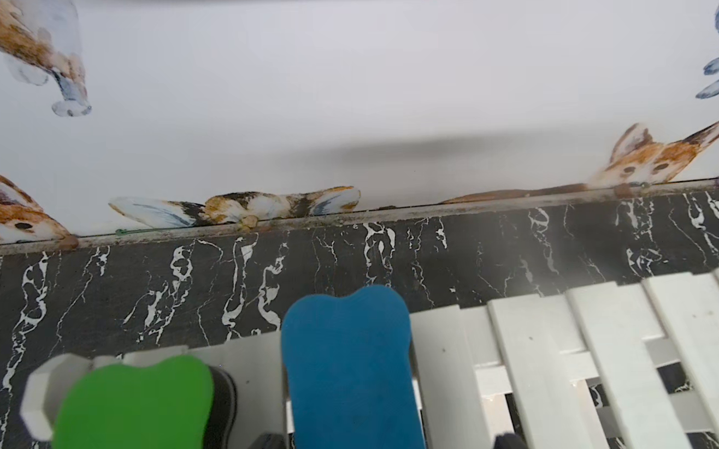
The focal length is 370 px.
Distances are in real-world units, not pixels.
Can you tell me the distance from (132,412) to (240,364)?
0.030m

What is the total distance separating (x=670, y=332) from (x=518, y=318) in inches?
2.15

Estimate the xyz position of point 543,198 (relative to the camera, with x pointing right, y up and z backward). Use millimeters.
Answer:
(256, 34, -488)

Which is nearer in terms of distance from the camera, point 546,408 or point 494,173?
point 546,408

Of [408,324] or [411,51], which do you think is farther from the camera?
[411,51]

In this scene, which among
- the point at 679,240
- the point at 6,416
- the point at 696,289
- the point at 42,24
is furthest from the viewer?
the point at 679,240

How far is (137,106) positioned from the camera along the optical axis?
0.342 metres

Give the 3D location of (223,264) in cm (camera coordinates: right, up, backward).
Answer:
(-16.0, -4.6, -45.2)

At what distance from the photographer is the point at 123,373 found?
0.103 metres

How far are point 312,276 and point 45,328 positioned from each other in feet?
0.947

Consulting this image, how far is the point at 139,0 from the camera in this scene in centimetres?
27.2

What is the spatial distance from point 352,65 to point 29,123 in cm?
28.5

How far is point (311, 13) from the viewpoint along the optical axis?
283 mm

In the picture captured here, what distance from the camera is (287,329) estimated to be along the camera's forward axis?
0.361 feet

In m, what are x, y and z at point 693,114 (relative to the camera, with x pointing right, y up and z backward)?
(0.384, 0.118, -0.394)

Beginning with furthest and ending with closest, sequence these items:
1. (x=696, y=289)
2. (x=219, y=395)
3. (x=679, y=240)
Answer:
(x=679, y=240)
(x=696, y=289)
(x=219, y=395)

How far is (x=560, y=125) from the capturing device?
1.290 ft

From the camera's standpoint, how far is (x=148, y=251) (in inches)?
18.30

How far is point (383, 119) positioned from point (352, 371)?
0.305 metres

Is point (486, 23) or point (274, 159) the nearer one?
point (486, 23)

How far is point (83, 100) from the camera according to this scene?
334mm

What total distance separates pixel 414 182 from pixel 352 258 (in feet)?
0.386

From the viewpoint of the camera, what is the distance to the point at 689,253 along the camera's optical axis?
0.425 m
